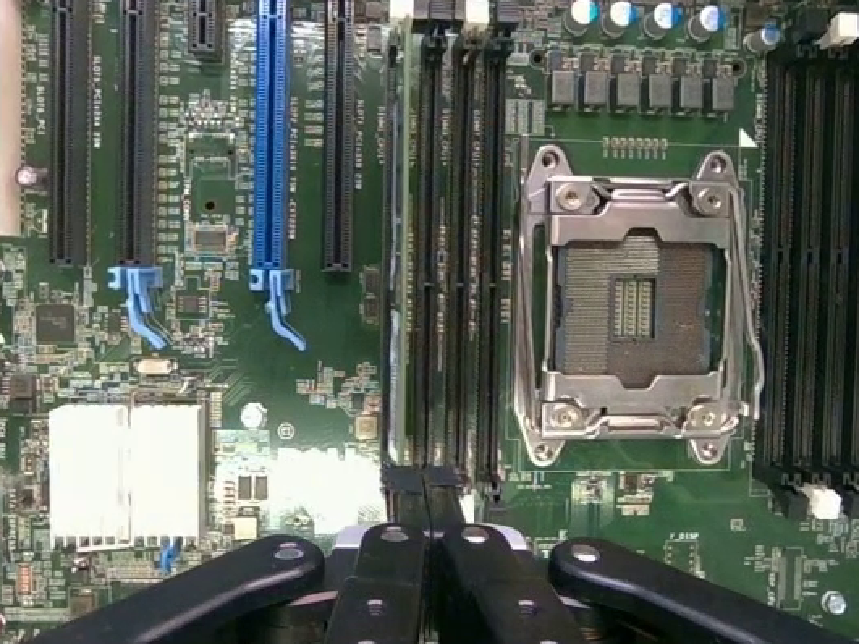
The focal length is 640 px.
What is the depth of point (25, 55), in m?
0.195
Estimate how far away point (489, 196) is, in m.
0.204
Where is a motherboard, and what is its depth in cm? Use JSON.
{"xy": [287, 194], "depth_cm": 19.9}
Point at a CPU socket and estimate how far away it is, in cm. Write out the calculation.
Pixel: (643, 324)
Edge pixels: (638, 178), (638, 437)
Span in the image = 437 - 178 = 259 px
True span ≈ 8.3 cm
Distance from the camera = focal length · true span / span in the image = 640 · 8.3 / 259 = 20.5 cm
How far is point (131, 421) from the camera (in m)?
0.193
